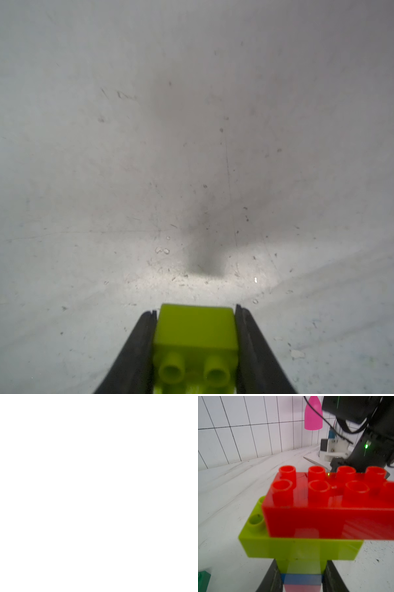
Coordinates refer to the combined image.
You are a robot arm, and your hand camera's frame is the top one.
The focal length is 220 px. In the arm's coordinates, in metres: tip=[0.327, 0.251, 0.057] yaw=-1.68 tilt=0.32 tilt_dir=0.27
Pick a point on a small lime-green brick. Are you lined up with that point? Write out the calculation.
Small lime-green brick: at (195, 331)
Where the gripper would land: (196, 323)
Gap right in the picture ≈ 0.001 m
Gap up in the picture ≈ 0.007 m (measured in the arm's xy plane; from this camera angle, the point appears below the landing spot)
Picture right, in the arm's axes = (cos(yaw), sin(yaw)) = (cos(-1.68), sin(-1.68)) = (-0.109, -0.994)
Picture up, in the arm's axes = (-sin(yaw), cos(yaw)) = (0.994, -0.109)
Move = gap right · picture right + gap up · picture up = 0.001 · (-0.109, -0.994) + 0.007 · (0.994, -0.109) = (0.007, -0.002) m
New position = tip + move = (0.327, 0.251) + (0.007, -0.002) = (0.334, 0.249) m
Length of the move = √(0.007² + (-0.002)²) = 0.007 m
Lined up (within 0.02 m)? 0.007 < 0.02, so yes
